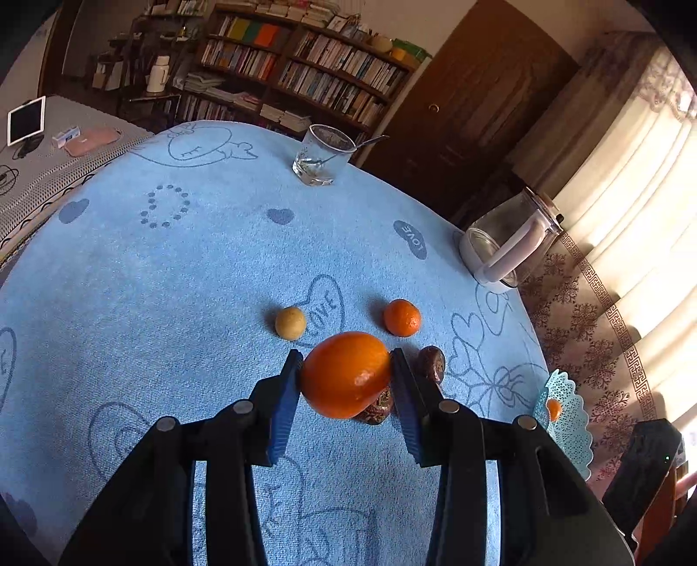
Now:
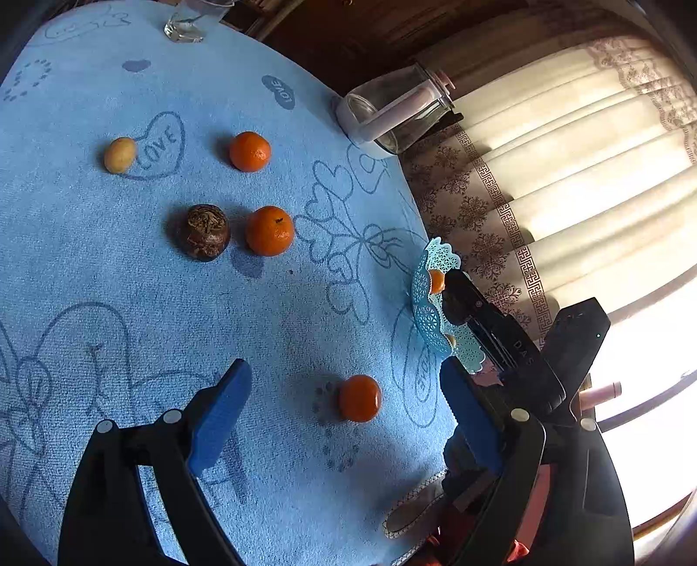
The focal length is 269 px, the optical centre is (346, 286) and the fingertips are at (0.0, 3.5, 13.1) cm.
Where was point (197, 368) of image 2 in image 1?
[358, 506]
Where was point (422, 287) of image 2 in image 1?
[542, 419]
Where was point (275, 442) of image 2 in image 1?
[406, 558]
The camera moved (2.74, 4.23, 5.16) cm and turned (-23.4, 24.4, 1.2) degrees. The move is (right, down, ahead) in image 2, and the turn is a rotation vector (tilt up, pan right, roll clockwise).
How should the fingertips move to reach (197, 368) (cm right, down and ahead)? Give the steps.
In image 1: (358, 506)
Lens distortion: too large to triangulate
Depth by eye ≈ 14.0 cm
Right of the camera ≈ -9.0 cm
Down from the camera ≈ 4.9 cm
From the fingertips = (right, down, depth) - fingertips = (-9.0, 4.9, 14.0) - (0.0, 3.5, 13.1) = (-9.0, 1.4, 0.9) cm
Is that point where the fingertips would close? no
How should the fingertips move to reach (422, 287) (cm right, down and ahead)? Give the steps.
In image 1: (542, 419)
Lens distortion: too large to triangulate
Depth by eye ≈ 31.9 cm
Right of the camera ≈ 9.4 cm
Down from the camera ≈ 0.0 cm
From the fingertips = (right, down, depth) - fingertips = (9.4, 0.0, 31.9) - (0.0, 3.5, 13.1) = (9.4, -3.5, 18.8) cm
Is that point where the fingertips would close? no
